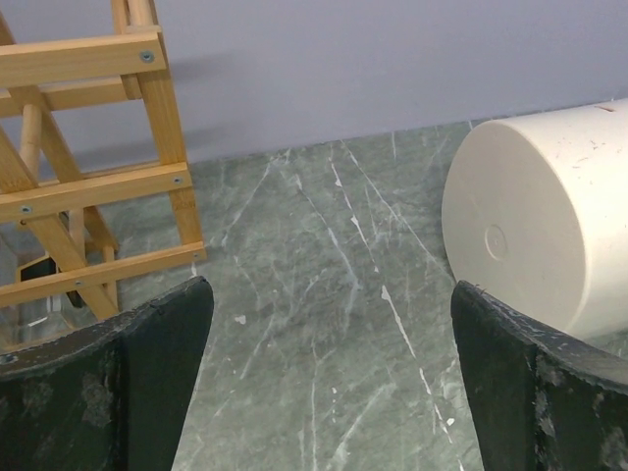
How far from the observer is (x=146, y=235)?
1.878ft

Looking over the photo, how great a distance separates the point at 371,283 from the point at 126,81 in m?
0.366

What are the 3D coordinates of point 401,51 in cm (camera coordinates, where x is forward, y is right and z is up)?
(60.2, 12.7, 26.5)

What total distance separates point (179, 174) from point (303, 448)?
29.2 cm

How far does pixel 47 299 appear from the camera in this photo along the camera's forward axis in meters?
0.483

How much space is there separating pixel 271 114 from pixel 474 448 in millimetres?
504

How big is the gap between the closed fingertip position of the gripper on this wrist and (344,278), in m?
0.395

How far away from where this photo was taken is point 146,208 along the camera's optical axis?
597 millimetres

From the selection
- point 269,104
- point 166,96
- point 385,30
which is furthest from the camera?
point 269,104

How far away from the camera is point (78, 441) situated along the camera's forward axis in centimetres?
8.0

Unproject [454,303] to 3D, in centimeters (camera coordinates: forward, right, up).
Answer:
(14.1, 4.8, -2.3)

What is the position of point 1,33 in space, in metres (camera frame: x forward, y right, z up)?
(0.331, -0.230, 0.149)

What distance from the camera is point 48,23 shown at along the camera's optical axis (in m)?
0.469

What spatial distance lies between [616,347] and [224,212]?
53.8 centimetres

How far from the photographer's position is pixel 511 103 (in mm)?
743

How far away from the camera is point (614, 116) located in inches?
14.30

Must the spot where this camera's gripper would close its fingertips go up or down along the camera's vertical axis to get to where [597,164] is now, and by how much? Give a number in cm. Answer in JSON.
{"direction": "up", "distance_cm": 7.6}

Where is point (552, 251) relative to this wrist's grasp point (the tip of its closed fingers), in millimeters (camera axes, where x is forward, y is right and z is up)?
(186, 192, 5)

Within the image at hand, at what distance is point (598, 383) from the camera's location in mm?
60

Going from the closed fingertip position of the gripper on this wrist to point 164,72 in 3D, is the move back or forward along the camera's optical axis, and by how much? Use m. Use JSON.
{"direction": "forward", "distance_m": 0.122}

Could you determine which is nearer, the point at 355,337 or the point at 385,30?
the point at 355,337

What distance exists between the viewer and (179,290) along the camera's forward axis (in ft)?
0.421

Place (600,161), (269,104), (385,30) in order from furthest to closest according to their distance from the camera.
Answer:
(269,104), (385,30), (600,161)

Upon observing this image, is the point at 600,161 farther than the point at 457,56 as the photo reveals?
No

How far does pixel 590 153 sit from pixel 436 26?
346mm

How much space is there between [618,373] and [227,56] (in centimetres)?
56.3

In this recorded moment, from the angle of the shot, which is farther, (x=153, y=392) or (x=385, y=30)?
(x=385, y=30)
